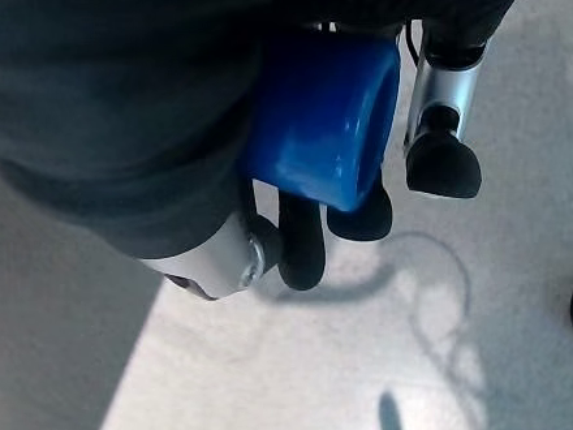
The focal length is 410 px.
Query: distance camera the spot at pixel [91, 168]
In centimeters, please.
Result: Roughly 6 cm from the viewpoint.
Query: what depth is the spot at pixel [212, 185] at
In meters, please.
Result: Maybe 0.07 m.
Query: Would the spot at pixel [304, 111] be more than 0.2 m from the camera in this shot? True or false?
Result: false
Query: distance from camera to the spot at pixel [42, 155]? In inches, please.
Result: The spot at pixel [42, 155] sits about 2 in away.
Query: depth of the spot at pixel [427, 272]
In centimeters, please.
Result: 40 cm from the camera.
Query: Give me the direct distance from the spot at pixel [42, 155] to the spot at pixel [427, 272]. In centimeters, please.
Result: approx 39 cm
